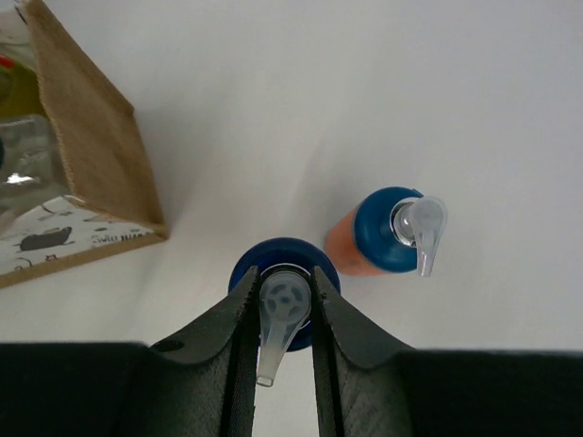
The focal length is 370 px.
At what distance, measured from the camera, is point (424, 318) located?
1.168 feet

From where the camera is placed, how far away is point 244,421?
9.2 centimetres

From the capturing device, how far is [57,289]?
34.2 centimetres

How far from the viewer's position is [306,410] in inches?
13.18

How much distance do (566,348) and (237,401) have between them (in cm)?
41.0

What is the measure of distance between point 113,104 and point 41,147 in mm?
135

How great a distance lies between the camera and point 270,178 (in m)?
0.372

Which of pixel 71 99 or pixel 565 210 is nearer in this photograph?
pixel 71 99

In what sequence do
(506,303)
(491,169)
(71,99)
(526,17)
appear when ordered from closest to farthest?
1. (71,99)
2. (506,303)
3. (491,169)
4. (526,17)

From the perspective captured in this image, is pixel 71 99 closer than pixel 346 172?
Yes

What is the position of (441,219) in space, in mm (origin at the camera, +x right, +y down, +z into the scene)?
(76, 1, 187)

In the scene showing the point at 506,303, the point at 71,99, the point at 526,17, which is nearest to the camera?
the point at 71,99

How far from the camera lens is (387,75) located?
40.1cm

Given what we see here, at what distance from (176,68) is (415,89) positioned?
0.256m

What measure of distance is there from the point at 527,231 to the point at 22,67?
0.448m

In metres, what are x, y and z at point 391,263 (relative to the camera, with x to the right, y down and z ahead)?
(0.062, 0.028, 0.228)

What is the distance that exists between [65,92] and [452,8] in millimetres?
412

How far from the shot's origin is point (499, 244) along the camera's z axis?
37.4 centimetres

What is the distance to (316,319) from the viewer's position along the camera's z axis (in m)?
0.121

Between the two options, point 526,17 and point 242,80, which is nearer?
point 242,80

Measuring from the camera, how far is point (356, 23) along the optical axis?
0.410 m

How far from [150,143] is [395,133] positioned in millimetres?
252

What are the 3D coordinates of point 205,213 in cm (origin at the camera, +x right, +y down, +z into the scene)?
(-8.4, -0.5, 36.2)
